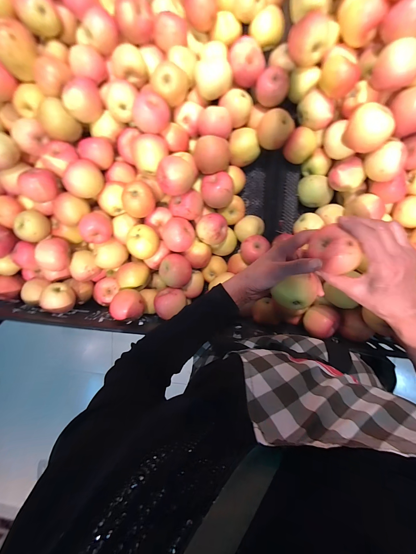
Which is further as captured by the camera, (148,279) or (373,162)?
(148,279)

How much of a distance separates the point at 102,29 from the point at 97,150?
0.685ft

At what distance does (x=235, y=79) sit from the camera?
1.551ft

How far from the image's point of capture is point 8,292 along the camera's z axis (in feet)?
1.864

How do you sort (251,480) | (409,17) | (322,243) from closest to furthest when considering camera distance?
(251,480), (322,243), (409,17)

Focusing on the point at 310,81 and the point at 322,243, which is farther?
the point at 310,81

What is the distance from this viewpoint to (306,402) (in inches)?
8.96

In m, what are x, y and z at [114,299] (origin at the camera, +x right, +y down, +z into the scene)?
(-0.178, 0.044, 0.480)

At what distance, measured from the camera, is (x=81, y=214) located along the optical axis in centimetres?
47.6

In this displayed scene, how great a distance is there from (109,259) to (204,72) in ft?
1.312

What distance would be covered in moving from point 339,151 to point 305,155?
2.31 inches

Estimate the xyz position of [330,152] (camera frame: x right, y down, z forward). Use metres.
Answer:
(0.231, -0.235, 0.474)

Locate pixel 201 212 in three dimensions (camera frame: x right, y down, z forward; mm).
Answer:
(-13, -131, 512)

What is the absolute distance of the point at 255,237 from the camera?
1.620 ft

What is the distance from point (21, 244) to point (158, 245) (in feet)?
0.955

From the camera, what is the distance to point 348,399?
9.45 inches

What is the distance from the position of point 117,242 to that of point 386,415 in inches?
19.66

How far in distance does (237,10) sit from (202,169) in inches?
12.52

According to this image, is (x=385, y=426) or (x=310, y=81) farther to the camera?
(x=310, y=81)

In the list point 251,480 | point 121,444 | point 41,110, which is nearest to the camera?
point 251,480

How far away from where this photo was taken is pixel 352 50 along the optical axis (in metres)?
0.433

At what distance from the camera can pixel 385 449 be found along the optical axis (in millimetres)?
186

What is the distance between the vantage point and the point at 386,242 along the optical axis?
281 millimetres
